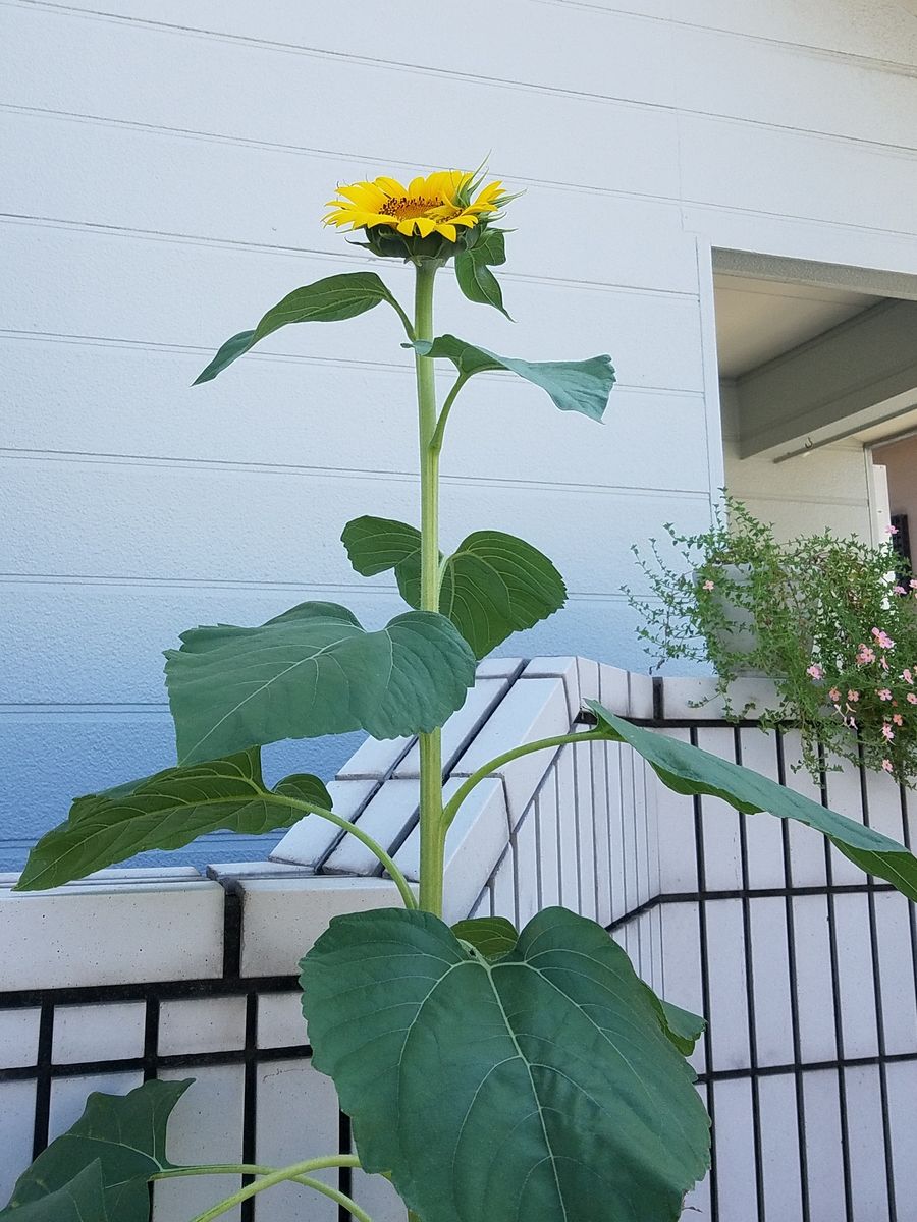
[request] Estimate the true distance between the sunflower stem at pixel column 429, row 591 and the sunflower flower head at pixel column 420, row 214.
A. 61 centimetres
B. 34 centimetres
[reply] B
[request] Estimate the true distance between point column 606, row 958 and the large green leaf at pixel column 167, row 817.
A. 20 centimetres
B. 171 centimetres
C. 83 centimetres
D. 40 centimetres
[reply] D
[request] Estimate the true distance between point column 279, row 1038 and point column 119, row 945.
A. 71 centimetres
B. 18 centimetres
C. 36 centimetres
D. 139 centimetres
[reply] B
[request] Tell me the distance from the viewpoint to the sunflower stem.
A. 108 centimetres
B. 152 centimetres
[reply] B
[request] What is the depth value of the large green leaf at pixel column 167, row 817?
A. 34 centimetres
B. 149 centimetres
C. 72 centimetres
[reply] B
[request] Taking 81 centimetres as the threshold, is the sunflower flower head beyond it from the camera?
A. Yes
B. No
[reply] A
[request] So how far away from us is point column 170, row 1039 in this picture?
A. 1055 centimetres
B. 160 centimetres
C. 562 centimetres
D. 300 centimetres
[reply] B
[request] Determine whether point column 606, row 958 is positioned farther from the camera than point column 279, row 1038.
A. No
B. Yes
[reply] A
